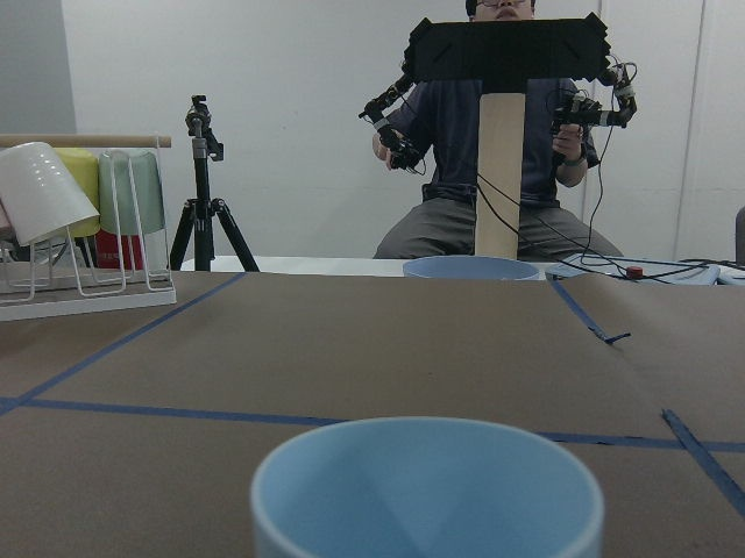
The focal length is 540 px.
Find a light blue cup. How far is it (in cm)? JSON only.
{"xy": [412, 487], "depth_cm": 18.2}
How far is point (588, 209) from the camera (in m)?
2.48
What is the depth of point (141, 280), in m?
0.66
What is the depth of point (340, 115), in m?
2.50
